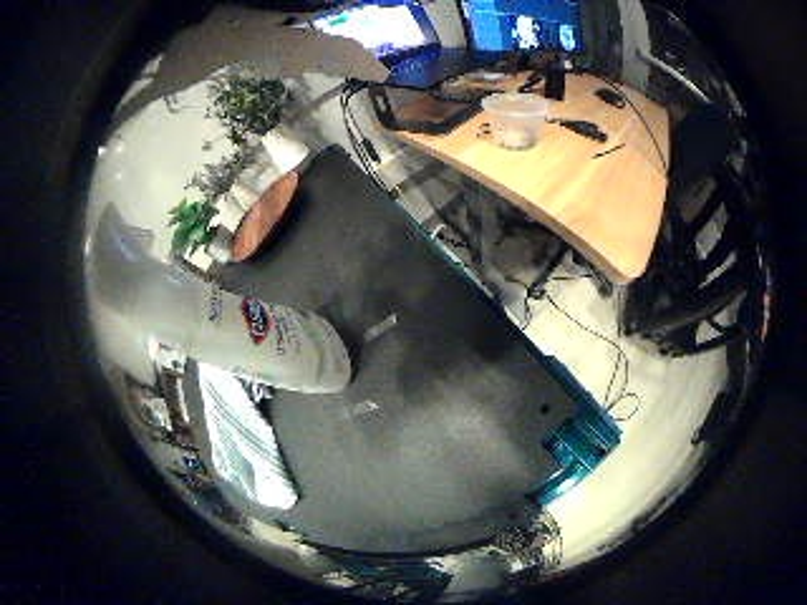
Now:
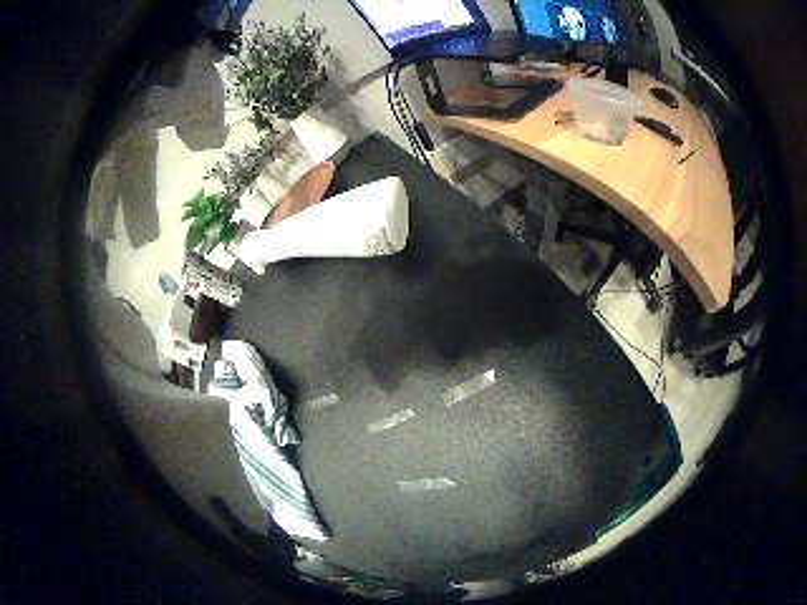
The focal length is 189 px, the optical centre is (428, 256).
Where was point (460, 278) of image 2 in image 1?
[380, 257]
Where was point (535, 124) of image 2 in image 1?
[460, 136]
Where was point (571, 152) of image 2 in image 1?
[481, 160]
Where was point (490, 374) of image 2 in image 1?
[394, 317]
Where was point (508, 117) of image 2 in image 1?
[439, 131]
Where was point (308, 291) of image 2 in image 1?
[278, 278]
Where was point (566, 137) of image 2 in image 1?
[482, 146]
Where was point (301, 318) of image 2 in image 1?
[273, 300]
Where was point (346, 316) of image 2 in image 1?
[306, 291]
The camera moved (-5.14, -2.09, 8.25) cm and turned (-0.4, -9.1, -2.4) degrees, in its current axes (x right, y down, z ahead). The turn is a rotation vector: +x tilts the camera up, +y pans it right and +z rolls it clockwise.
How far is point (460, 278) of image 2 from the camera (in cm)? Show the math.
In image 1: (380, 257)
Lens distortion: small
Corrected for the turn = (380, 257) rotated by (0.4, 9.1, 2.4) degrees = (411, 254)
Disparity in x = 411 - 460 = -49 px
Pixels from centre = 411 - 428 = -17 px
Depth = (focal length · move right - pixels from centre · move ahead) / disparity = (189 · (-5.14) - (-17) · 8.25) / (-49) = (-971.46 - (-140.25)) / (-49) = -831.21 / (-49) = 17.0 cm
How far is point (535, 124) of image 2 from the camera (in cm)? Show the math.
In image 1: (460, 136)
Lens distortion: too large to triangulate
Depth by eye ≈ 25.2 cm
